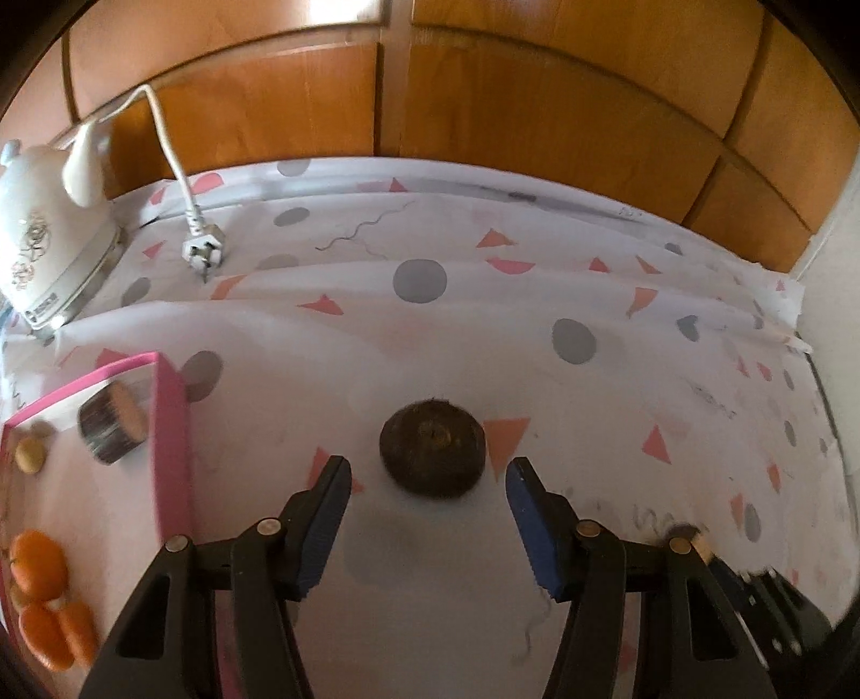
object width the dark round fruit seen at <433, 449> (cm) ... 4.2
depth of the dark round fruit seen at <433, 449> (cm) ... 12.4
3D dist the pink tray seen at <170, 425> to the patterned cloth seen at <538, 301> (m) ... 0.209
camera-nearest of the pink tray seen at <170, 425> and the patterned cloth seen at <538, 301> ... pink tray
